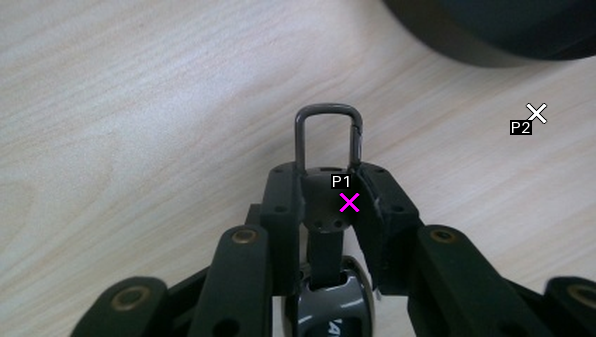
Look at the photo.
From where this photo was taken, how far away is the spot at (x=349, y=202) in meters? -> 0.098 m
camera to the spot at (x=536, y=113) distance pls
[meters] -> 0.151 m
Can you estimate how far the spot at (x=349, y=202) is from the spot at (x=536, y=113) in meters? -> 0.122 m
